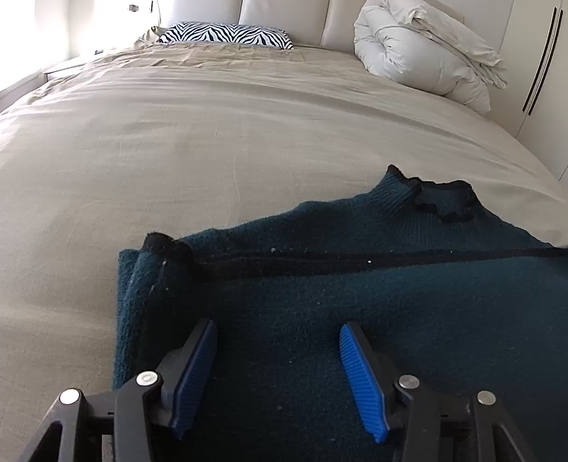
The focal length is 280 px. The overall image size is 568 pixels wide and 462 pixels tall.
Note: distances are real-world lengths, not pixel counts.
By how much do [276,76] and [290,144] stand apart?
381 millimetres

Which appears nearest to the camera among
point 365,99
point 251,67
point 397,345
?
point 397,345

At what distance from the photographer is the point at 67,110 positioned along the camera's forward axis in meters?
0.277

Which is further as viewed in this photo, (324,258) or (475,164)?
(475,164)

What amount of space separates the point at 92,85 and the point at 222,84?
0.250 metres

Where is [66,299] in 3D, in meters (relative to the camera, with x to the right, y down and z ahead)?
(-0.105, 0.031, 0.103)

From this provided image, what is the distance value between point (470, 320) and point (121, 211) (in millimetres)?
214

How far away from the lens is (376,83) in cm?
75.7

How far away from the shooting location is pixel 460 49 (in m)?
0.787

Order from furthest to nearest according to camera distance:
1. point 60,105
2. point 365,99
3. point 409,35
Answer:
point 409,35
point 365,99
point 60,105

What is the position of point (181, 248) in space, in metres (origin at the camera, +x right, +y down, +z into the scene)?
(-0.043, 0.007, 0.112)

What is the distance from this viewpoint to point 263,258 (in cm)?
13.0

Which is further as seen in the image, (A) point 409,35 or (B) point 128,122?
(A) point 409,35

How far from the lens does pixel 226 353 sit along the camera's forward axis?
0.095 meters

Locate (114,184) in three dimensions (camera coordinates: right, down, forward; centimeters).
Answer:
(-12.0, -3.5, 17.2)

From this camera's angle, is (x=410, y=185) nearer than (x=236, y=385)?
No

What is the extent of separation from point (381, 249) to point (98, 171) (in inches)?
8.32

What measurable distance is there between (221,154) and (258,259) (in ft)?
0.428

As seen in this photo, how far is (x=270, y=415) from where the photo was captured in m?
0.079

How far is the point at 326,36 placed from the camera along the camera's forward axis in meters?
1.255

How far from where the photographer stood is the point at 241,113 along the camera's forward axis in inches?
12.12

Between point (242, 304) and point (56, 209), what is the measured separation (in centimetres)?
14.8

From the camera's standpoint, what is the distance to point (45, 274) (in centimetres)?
10.8
